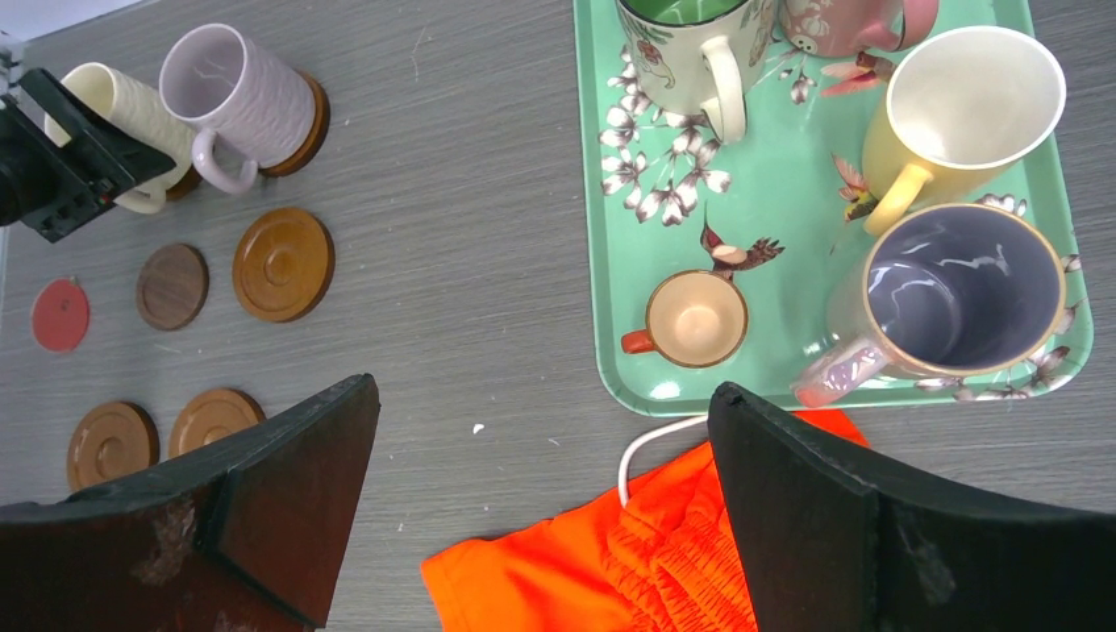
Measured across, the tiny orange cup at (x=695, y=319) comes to 6 cm.
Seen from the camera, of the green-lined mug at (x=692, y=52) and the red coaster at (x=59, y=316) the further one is the red coaster.
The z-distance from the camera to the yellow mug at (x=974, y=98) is 33 cm.
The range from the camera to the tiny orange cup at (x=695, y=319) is 37 cm.
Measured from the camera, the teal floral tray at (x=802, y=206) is 41 cm away.
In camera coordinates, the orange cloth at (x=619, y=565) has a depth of 37 cm.
